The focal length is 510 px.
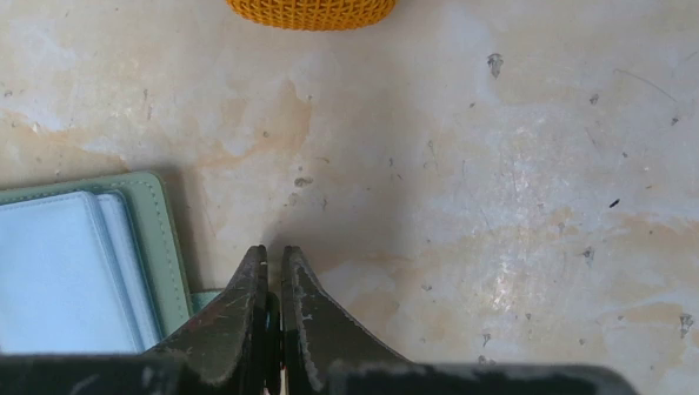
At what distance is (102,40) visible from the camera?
0.143 metres

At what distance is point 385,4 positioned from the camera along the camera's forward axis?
0.110 meters

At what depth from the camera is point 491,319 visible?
0.149 metres

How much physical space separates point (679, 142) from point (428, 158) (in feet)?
0.198

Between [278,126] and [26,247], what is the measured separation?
88mm

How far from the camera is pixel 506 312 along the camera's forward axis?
14.8cm

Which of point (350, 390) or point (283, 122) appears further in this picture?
point (283, 122)

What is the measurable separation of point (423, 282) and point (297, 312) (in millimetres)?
62

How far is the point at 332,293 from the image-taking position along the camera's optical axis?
152 mm

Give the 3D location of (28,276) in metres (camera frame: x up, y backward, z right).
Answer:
(-0.025, -0.151, -0.102)

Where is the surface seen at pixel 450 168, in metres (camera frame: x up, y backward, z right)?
(0.008, -0.141, 0.027)

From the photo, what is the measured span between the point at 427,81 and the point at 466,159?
2.3 cm

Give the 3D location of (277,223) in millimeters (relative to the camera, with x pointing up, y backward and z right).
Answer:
(-8, -149, -22)

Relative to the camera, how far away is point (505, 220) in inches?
5.60

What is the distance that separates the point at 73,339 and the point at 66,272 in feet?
0.075

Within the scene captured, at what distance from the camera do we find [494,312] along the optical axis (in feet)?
0.485

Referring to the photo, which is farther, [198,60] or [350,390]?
[198,60]

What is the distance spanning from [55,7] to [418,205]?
0.122 m

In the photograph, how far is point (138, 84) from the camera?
145 mm

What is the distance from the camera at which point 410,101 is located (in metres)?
0.138
